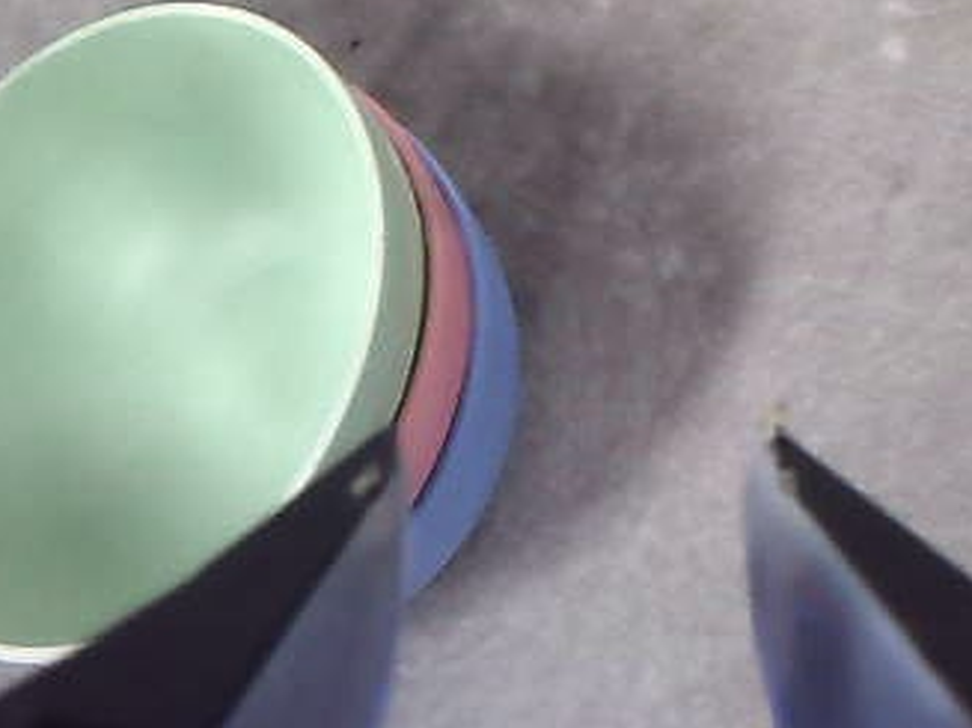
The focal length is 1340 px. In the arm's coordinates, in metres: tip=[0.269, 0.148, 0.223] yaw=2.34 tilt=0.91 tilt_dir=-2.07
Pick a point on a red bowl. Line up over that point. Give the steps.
Red bowl: pixel (435, 316)
Going straight down, the gripper lands at: (894, 718)
Offset right in the image ≈ -0.075 m
Offset up in the image ≈ 0.072 m
Image right, in the arm's axes = (cos(yaw), sin(yaw)) = (cos(2.34), sin(2.34)) = (-0.696, 0.718)
Image up, in the arm's axes = (-sin(yaw), cos(yaw)) = (-0.718, -0.696)
Move = offset right * image right + offset up * image up = -0.075 * (-0.696, 0.718) + 0.072 * (-0.718, -0.696) = (0.001, -0.104) m
Target = tip + move = (0.269, 0.148) + (0.001, -0.104) = (0.270, 0.044) m
Distance to move = sqrt(0.001^2 + (-0.104)^2) = 0.104 m
Lined up to begin with (within 0.02 m)? 0.104 >= 0.02, so no
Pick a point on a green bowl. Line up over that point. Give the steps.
Green bowl: pixel (108, 328)
Going straight down, the gripper lands at: (894, 718)
Offset right in the image ≈ -0.194 m
Offset up in the image ≈ 0.099 m
Image right, in the arm's axes = (cos(yaw), sin(yaw)) = (cos(2.34), sin(2.34)) = (-0.696, 0.718)
Image up, in the arm's axes = (-sin(yaw), cos(yaw)) = (-0.718, -0.696)
Move = offset right * image right + offset up * image up = -0.194 * (-0.696, 0.718) + 0.099 * (-0.718, -0.696) = (0.064, -0.208) m
Target = tip + move = (0.269, 0.148) + (0.064, -0.208) = (0.333, -0.060) m
Distance to move = sqrt(0.064^2 + (-0.208)^2) = 0.218 m
Lined up to begin with (within 0.02 m)? 0.218 >= 0.02, so no
